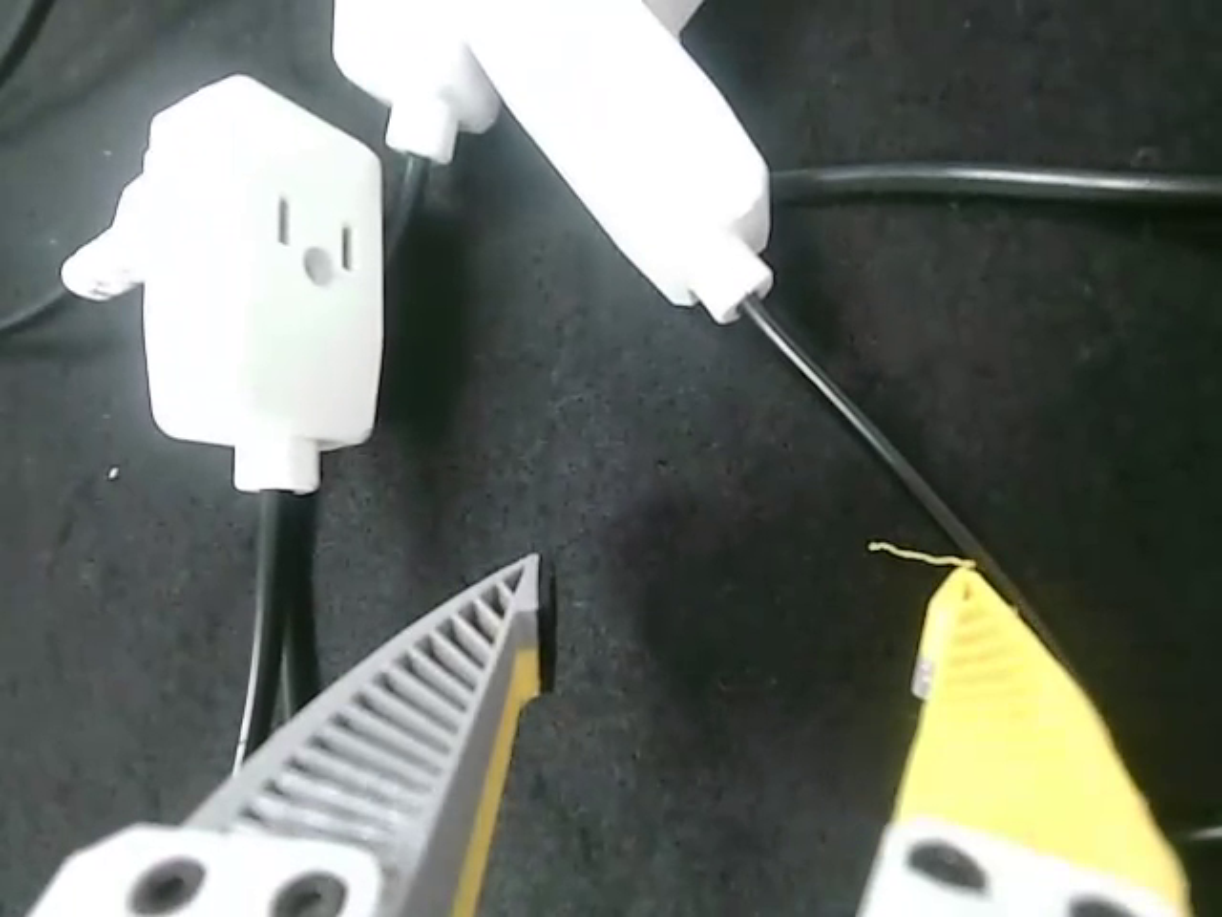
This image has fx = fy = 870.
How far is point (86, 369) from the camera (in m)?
0.170
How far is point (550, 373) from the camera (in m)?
0.142
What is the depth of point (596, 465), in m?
0.139
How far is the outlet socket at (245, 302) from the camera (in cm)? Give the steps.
True span ≈ 5.2 cm
Opposite edges: (165, 432), (349, 135)
Span in pixels = √((349 − 165)² + (432 − 135)²) = 349 px
Distance from the camera = focal length × true span / span in pixels = 870 × 5.2 / 349 = 13.0 cm
